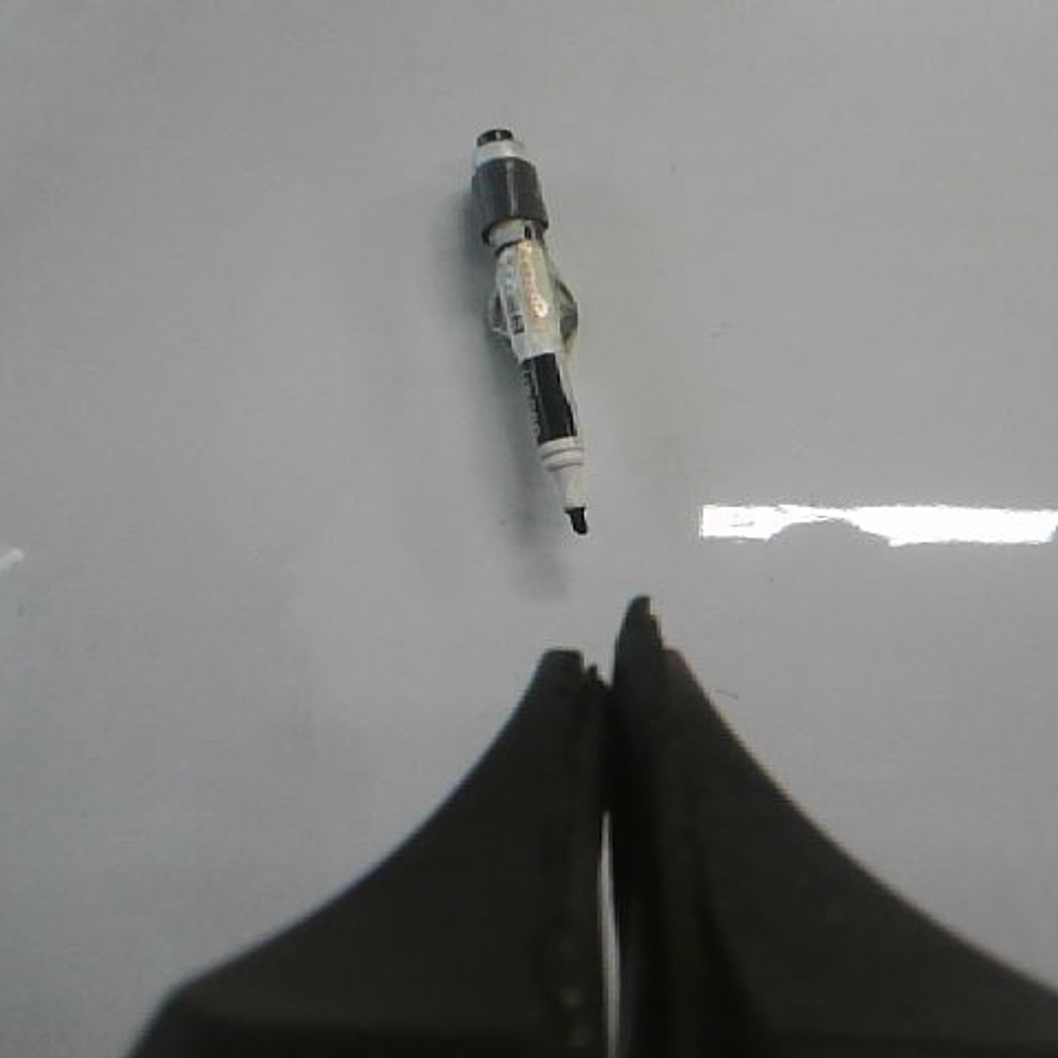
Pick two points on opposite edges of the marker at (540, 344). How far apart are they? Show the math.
True span ≈ 12.6 cm
Edge pixels: (480, 137), (585, 495)
Apparent span = √((585 - 480)² + (495 - 137)²) = 373 px
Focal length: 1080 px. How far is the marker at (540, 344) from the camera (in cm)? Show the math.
Distance from the camera = focal length × true span / apparent span = 1080 × 12.6 / 373 = 36.5 cm
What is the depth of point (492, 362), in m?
0.380
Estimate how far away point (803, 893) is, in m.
0.073
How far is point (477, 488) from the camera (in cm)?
37.3
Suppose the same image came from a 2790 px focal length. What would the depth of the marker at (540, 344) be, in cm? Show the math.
Distance from the camera = focal length × true span / apparent span = 2790 × 12.6 / 373 = 94.2 cm
